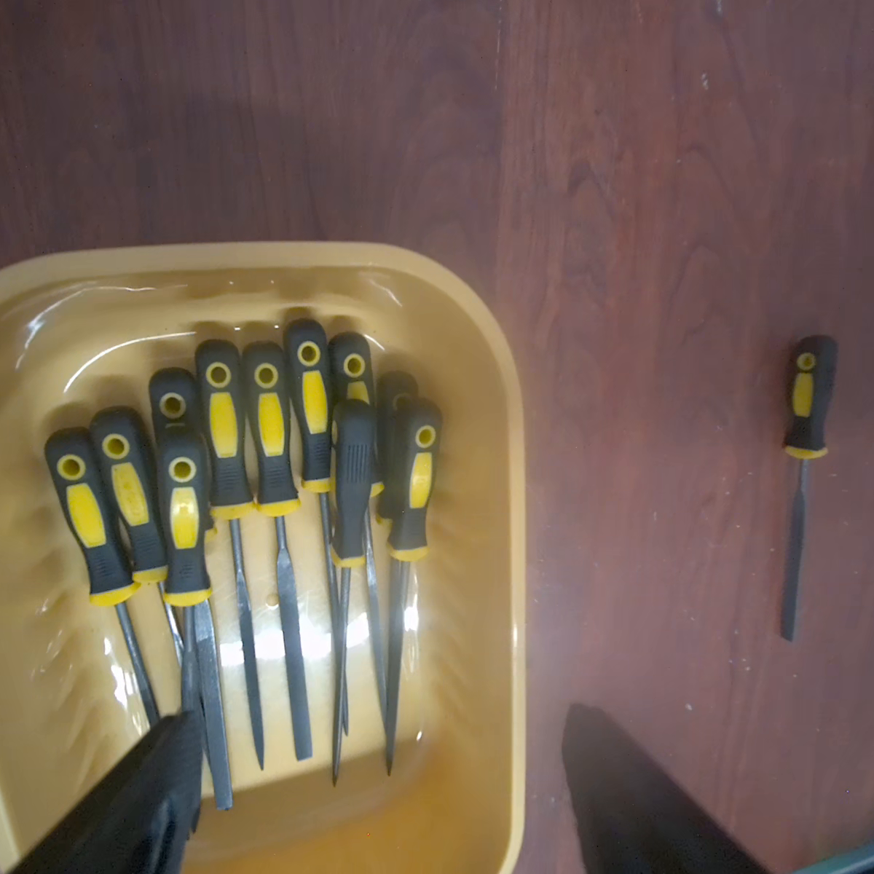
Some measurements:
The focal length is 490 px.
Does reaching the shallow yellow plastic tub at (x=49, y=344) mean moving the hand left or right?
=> Left.
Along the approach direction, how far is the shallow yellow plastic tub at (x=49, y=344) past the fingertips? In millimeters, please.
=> 90mm.
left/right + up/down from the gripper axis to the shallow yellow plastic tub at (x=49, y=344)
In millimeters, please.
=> Left: 107mm; up: 46mm.
